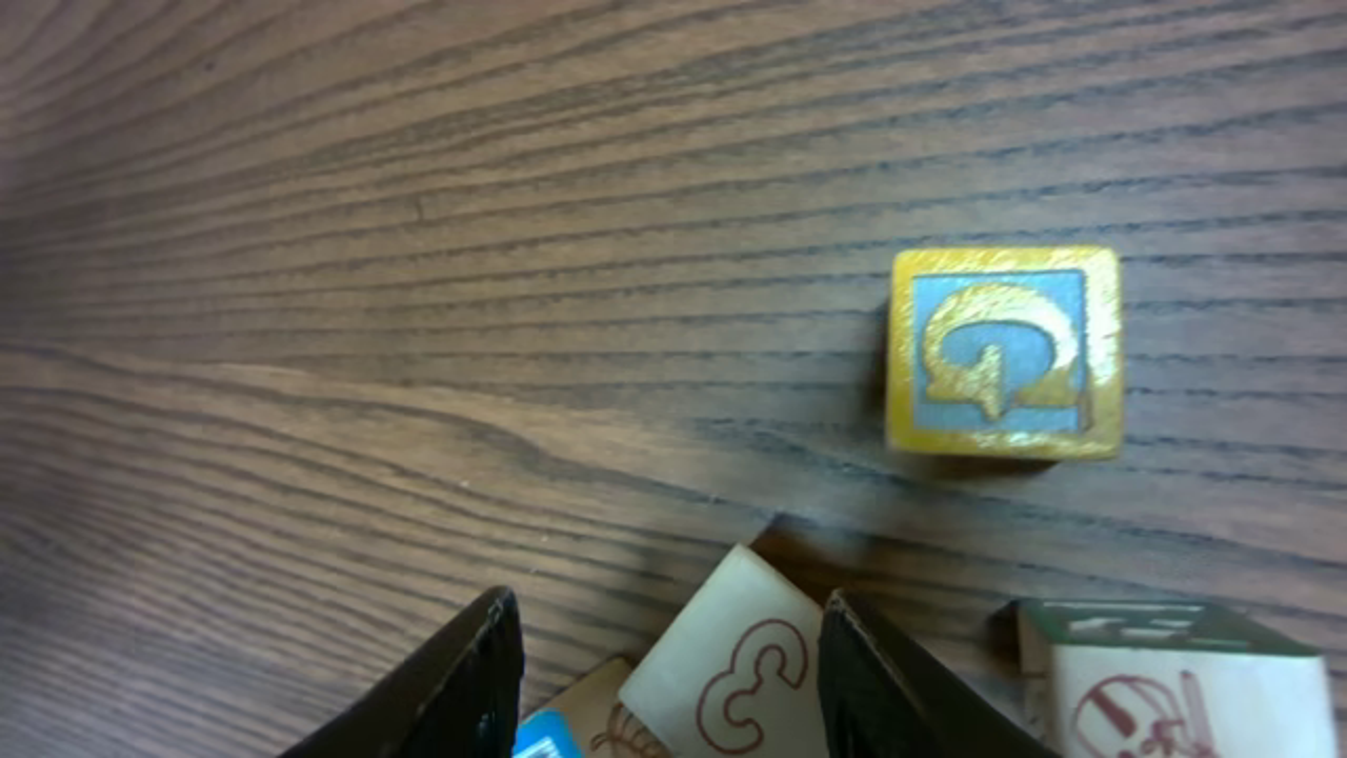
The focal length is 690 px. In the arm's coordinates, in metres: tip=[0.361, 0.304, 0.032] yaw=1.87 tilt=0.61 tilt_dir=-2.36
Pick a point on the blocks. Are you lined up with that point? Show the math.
Blocks: at (1148, 679)
Spot straight below the gripper: (682, 613)
Offset right in the picture ≈ 0.061 m
Offset up in the picture ≈ -0.003 m
Picture right, in the arm's axes = (cos(yaw), sin(yaw)) = (cos(1.87), sin(1.87)) = (-0.295, 0.956)
Picture up, in the arm's axes = (-sin(yaw), cos(yaw)) = (-0.956, -0.295)
Move = offset right × picture right + offset up × picture up = 0.061 × (-0.295, 0.956) + (-0.003) × (-0.956, -0.295) = (-0.015, 0.059) m
New position = tip + move = (0.361, 0.304) + (-0.015, 0.059) = (0.346, 0.363) m
Length of the move = √((-0.015)² + 0.059²) = 0.061 m
Lined up (within 0.02 m)? 0.061 ≥ 0.02, so no
